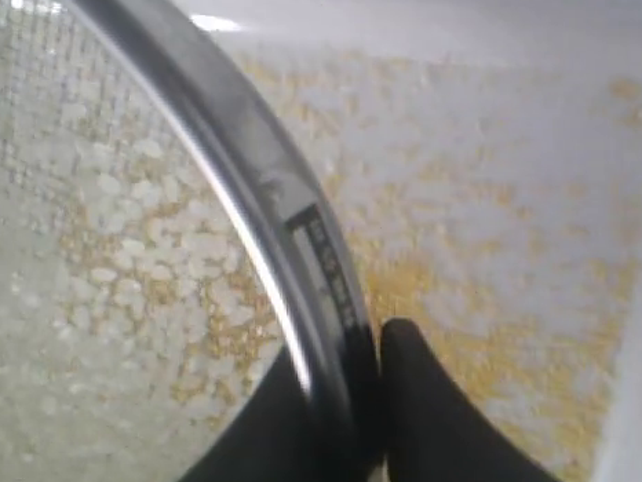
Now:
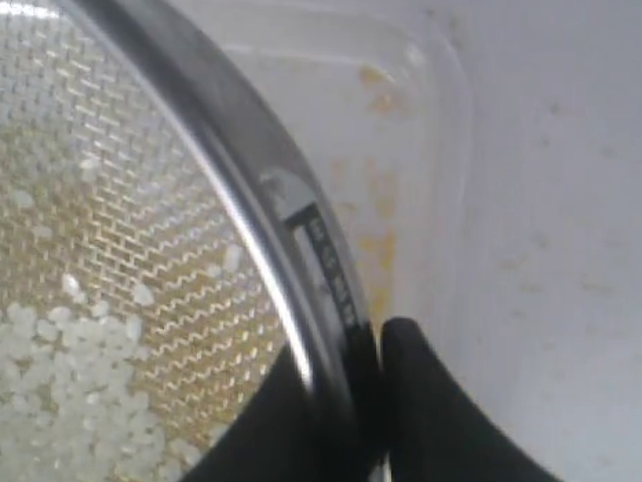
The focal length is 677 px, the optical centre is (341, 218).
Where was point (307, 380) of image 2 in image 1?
moved
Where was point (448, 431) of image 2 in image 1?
on the gripper
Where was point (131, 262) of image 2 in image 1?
hidden
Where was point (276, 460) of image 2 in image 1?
on the gripper
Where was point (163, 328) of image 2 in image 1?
hidden
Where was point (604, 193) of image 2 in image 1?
out of view
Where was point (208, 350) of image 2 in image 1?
hidden
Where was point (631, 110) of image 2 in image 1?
out of view
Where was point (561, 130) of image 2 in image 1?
out of view
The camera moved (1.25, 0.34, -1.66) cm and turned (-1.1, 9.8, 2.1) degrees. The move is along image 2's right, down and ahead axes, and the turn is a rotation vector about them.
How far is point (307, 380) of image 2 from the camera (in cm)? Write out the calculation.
Match in image 1: it moved, so can't triangulate
Estimated depth ~ 8.9 cm
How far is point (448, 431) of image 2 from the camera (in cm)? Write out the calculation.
Match in image 1: it moves with the camera, so can't triangulate
Estimated depth ~ 8.1 cm
